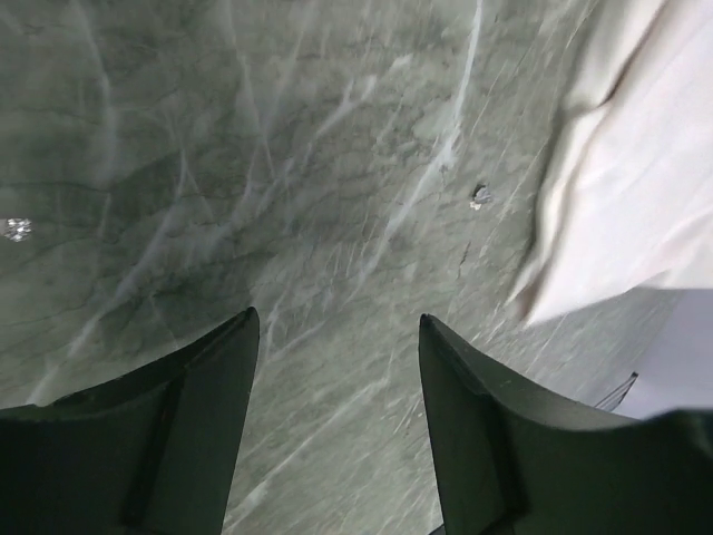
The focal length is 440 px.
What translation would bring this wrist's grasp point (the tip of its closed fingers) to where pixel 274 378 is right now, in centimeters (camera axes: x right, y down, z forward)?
(-2.9, 2.9, 3.8)

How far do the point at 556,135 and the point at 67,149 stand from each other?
212mm

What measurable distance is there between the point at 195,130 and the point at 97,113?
0.076 feet

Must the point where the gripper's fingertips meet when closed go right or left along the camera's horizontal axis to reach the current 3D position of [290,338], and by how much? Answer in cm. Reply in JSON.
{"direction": "left", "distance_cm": 2.1}

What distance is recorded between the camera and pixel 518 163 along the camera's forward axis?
213mm

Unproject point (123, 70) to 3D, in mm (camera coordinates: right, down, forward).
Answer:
(-53, -46, 99)

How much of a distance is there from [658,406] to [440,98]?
33.45 inches

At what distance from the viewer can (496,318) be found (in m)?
0.291

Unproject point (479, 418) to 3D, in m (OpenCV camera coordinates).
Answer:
(0.022, 0.027, 0.078)

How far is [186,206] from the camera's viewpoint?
125 millimetres

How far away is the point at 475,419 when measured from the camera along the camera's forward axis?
0.081 meters

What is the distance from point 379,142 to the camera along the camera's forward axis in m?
0.155

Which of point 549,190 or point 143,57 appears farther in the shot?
point 549,190

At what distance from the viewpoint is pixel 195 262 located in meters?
0.136

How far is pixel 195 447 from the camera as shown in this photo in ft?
0.307

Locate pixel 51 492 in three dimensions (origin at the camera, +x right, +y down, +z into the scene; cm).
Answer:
(-3.9, 2.8, 5.5)

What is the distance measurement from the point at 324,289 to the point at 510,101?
0.113 metres

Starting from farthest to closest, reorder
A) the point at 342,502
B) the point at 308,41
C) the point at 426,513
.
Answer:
the point at 426,513 → the point at 342,502 → the point at 308,41

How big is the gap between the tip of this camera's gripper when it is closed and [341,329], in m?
0.049

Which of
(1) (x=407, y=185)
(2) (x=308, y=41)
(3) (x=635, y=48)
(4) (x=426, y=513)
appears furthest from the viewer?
(4) (x=426, y=513)

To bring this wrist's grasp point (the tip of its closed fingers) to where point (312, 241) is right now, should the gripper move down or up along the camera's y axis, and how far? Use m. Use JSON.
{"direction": "up", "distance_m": 0.028}

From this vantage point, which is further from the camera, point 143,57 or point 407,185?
point 407,185

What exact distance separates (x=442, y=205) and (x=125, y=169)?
129mm

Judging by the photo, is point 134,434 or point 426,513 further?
point 426,513

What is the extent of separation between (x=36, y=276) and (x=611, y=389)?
806 millimetres

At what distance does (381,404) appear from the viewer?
0.257 metres

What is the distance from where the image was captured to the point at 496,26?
0.522 feet
